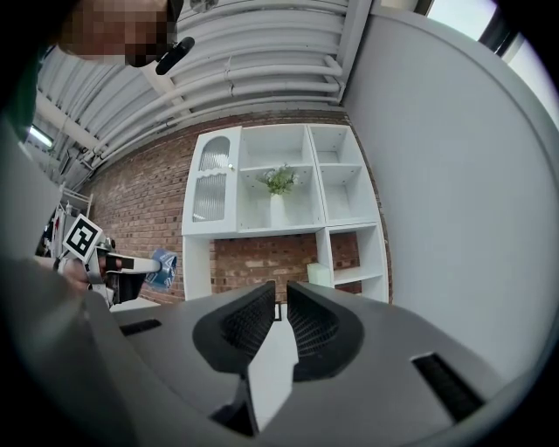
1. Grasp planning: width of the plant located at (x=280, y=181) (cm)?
15.6 cm
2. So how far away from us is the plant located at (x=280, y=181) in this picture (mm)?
635 mm
